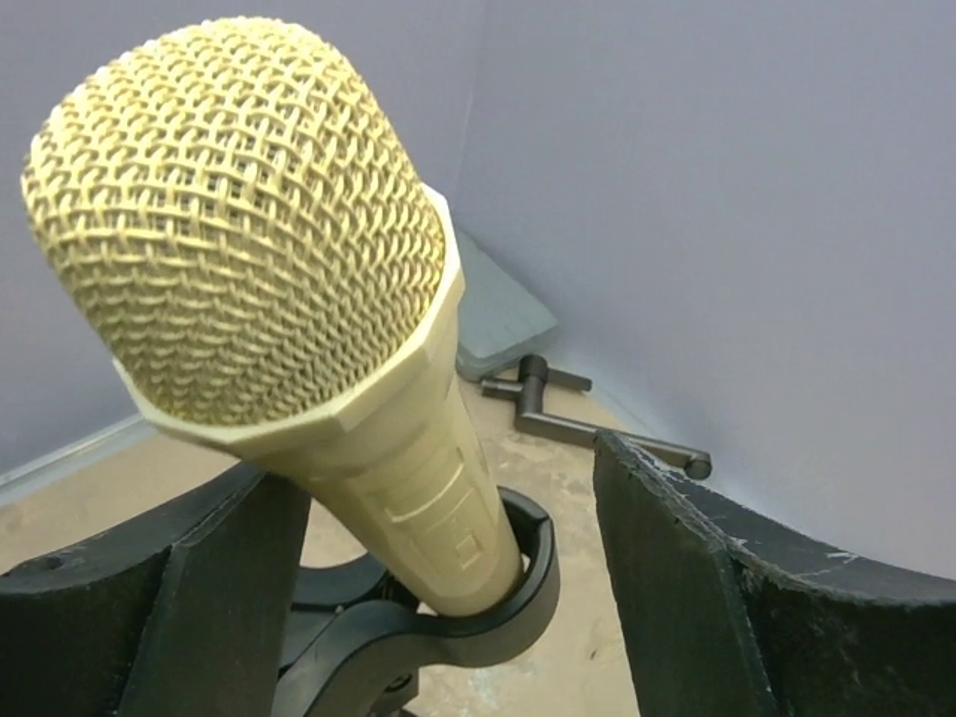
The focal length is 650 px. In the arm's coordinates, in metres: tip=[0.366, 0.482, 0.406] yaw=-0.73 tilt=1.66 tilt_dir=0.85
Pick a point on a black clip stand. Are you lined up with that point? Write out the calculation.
Black clip stand: pixel (362, 638)
Going straight down, the gripper lands at: (422, 602)
Error right in the picture ≈ -0.015 m
Error up in the picture ≈ -0.011 m
Picture right, in the arm's axes = (cos(yaw), sin(yaw)) = (cos(-0.73), sin(-0.73)) = (0.745, -0.667)
Picture up, in the arm's axes = (-sin(yaw), cos(yaw)) = (0.667, 0.745)
Move = error right × picture right + error up × picture up = -0.015 × (0.745, -0.667) + (-0.011) × (0.667, 0.745) = (-0.019, 0.002) m
Target = tip + move = (0.366, 0.482) + (-0.019, 0.002) = (0.347, 0.484) m
Length of the move = √((-0.019)² + 0.002²) = 0.019 m
Lined up (within 0.02 m)? 0.019 < 0.02, so yes
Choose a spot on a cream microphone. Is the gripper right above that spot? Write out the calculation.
Cream microphone: pixel (244, 224)
Going straight down, the gripper lands at: (422, 602)
Error right in the picture ≈ -0.031 m
Error up in the picture ≈ -0.036 m (as if seen from straight overhead; perspective puts the point's pixel above the landing spot)
Picture right, in the arm's axes = (cos(yaw), sin(yaw)) = (cos(-0.73), sin(-0.73)) = (0.745, -0.667)
Picture up, in the arm's axes = (-sin(yaw), cos(yaw)) = (0.667, 0.745)
Move = error right × picture right + error up × picture up = -0.031 × (0.745, -0.667) + (-0.036) × (0.667, 0.745) = (-0.047, -0.006) m
Target = tip + move = (0.366, 0.482) + (-0.047, -0.006) = (0.319, 0.476) m
Length of the move = √((-0.047)² + (-0.006)²) = 0.047 m
Lined up (within 0.02 m)? 0.047 ≥ 0.02, so no
